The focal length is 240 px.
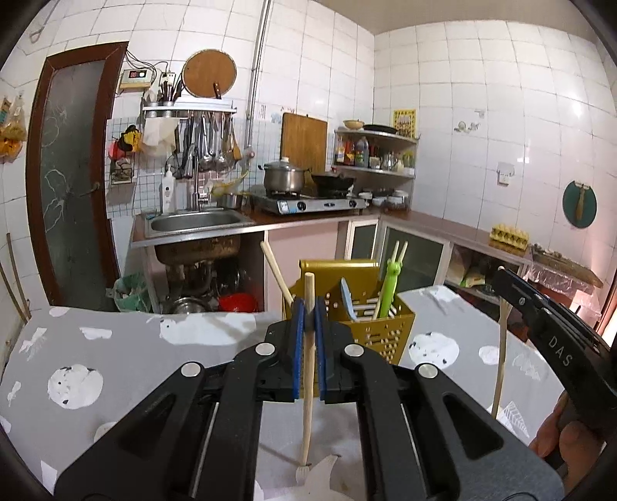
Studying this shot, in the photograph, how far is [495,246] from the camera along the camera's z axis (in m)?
1.074

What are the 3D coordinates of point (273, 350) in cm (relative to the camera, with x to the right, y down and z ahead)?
(-1.2, 3.7, 7.7)

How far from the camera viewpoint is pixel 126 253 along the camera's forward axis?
1165mm

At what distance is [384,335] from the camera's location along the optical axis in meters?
0.250

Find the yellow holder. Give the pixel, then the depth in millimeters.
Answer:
[380, 328], 244 millimeters

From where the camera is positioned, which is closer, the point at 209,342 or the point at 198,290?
the point at 209,342

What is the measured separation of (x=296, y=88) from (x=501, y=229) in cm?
178.7

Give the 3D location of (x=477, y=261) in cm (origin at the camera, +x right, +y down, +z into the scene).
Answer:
(123.4, 12.0, 142.1)

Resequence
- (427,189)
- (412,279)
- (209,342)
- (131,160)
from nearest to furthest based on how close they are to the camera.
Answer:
(209,342) < (131,160) < (412,279) < (427,189)

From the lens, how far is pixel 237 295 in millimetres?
1347

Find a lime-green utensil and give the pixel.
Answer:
(388,287)

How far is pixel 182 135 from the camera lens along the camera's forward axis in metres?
1.153

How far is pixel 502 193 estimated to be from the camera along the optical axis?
4.374 ft

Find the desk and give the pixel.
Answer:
[116, 358]

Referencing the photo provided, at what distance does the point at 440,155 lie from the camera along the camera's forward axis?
5.553 feet

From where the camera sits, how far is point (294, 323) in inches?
3.78

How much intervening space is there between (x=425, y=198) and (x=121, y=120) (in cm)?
233.4

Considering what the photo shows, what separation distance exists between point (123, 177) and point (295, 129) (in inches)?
48.73

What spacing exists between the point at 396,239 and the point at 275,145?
108.4 centimetres

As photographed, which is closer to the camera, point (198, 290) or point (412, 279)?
point (198, 290)
